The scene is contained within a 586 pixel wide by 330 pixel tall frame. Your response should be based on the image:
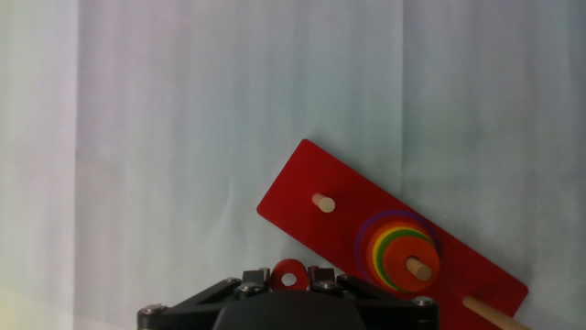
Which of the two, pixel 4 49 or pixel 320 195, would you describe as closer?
pixel 320 195

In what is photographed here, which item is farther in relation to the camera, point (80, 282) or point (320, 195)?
point (80, 282)

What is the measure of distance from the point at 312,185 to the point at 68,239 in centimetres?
16.4

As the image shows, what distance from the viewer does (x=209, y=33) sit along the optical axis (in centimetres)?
28.0

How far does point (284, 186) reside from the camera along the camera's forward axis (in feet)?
0.883

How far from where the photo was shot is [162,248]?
10.82 inches

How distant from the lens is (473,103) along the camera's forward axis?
0.283 m

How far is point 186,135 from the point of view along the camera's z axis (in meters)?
0.277

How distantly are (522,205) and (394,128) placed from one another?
0.101 m

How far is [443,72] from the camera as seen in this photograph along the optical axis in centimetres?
28.3

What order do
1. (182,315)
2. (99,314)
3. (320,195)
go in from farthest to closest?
(99,314) → (320,195) → (182,315)

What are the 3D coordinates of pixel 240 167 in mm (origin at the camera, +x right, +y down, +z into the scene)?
(-37, 4, 278)

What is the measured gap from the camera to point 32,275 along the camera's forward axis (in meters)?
0.272

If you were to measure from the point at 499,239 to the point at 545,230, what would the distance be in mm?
32

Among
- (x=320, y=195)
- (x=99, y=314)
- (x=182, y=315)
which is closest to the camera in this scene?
(x=182, y=315)

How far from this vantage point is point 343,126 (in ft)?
0.919

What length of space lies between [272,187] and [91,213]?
121 mm

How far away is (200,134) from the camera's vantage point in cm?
27.7

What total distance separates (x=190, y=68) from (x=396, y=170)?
155 mm

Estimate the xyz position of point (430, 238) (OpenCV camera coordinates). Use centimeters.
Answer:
(8.0, 4.6, 24.5)

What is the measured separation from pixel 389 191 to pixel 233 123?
0.376ft

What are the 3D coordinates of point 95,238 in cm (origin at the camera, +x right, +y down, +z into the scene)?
(-13.2, 5.1, 27.4)

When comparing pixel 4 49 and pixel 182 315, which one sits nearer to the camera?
pixel 182 315
